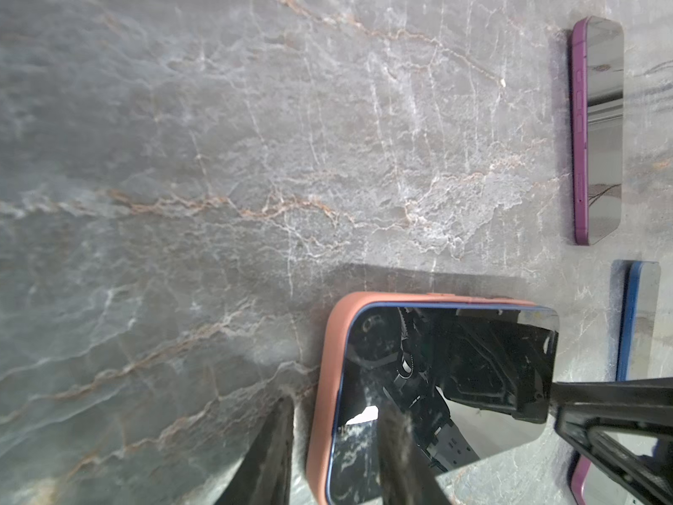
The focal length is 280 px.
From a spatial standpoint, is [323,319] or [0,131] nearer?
[0,131]

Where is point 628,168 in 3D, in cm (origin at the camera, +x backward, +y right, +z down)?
(-27.0, 27.7, -7.4)

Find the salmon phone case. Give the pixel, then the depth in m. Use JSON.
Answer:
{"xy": [321, 394], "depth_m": 0.097}

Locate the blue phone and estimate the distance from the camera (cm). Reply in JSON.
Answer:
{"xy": [629, 324], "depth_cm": 28.0}

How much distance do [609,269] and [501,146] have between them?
0.198m

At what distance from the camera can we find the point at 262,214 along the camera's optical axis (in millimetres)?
90

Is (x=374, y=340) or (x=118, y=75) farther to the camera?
(x=374, y=340)

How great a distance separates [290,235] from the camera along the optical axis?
9.6 centimetres

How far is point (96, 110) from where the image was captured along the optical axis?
0.067 metres

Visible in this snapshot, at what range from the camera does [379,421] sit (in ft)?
0.306

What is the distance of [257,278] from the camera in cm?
9.0

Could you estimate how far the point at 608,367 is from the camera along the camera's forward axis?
0.897 ft

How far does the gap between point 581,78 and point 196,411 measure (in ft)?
0.904

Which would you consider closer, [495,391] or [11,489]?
[11,489]

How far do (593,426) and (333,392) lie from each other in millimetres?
148

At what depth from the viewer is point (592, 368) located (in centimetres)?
25.0

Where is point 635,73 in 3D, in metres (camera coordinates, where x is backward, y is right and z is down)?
(-0.266, 0.280, -0.158)

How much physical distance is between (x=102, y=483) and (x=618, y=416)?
212 mm

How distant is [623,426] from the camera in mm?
140
